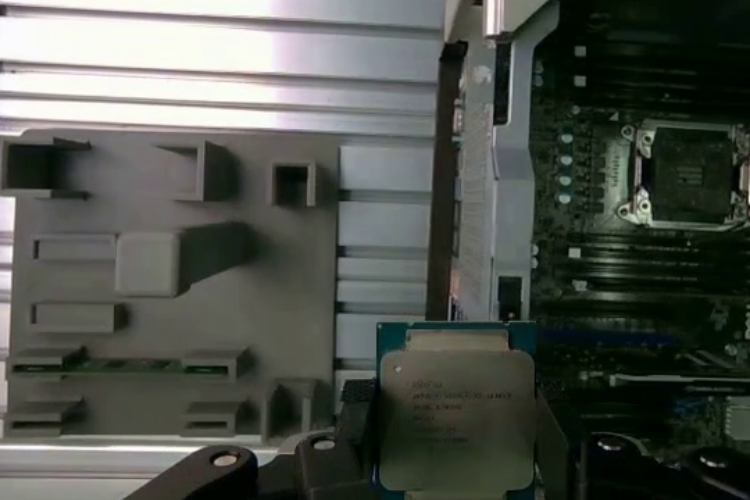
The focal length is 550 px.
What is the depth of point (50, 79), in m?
0.385
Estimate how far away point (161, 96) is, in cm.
38.9
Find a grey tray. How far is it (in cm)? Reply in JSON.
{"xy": [160, 275], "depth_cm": 24.2}
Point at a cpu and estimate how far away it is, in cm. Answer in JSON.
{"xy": [457, 420], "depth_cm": 14.9}
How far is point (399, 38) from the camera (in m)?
0.398
